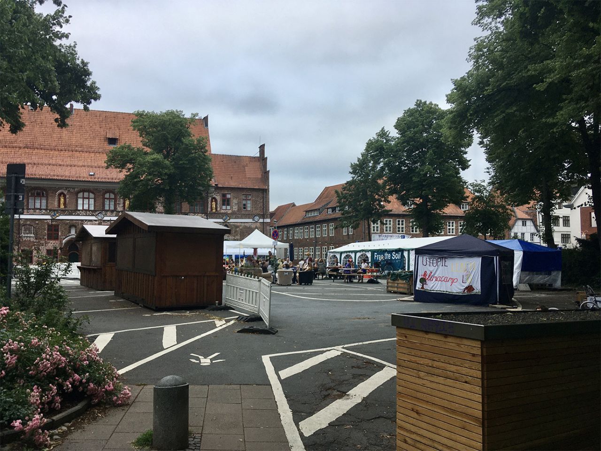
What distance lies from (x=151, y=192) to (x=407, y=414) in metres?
42.5

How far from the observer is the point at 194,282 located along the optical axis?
15617 mm

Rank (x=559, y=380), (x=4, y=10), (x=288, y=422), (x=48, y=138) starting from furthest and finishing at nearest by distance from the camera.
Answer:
(x=48, y=138)
(x=4, y=10)
(x=288, y=422)
(x=559, y=380)

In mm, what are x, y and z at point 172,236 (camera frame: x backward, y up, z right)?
(-15242, -321, -3733)

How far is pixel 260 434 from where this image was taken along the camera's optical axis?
5078 mm

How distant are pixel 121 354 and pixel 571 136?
2302cm

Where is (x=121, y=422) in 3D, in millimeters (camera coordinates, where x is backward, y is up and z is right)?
(-5273, -1981, -1802)

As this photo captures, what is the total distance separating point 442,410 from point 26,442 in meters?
3.48

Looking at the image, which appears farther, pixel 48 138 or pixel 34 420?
pixel 48 138

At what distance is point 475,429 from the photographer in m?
3.69

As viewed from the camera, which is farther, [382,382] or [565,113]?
[565,113]

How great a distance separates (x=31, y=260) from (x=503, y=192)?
93.8 feet

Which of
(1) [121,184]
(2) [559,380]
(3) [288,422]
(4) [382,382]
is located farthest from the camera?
(1) [121,184]

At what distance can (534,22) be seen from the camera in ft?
54.9

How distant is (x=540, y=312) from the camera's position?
4.93 meters

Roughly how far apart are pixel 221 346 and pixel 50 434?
4840 mm

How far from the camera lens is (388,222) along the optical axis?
249 feet

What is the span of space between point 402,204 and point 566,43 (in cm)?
3086

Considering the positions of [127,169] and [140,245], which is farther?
[127,169]

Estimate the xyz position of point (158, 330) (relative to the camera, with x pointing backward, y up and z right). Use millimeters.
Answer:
(-11352, -2282, -3075)

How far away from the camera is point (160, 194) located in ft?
148

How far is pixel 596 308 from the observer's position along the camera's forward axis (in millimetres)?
5547

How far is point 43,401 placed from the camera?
5.08 m
